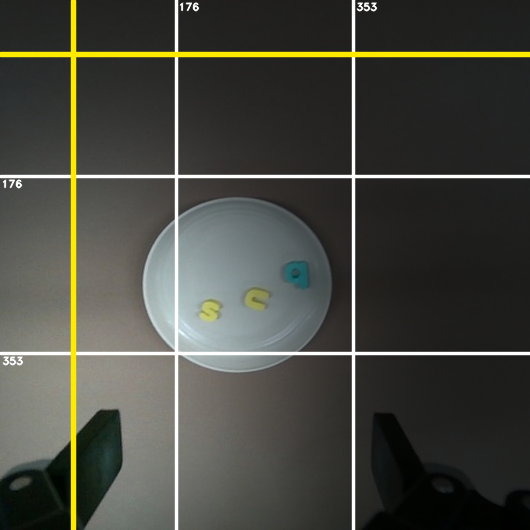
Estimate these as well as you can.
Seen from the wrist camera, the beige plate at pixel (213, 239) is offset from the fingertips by 2.2 inches left.
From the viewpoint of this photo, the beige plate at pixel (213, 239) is 18.0 inches away.
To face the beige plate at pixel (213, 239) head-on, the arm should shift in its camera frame up.
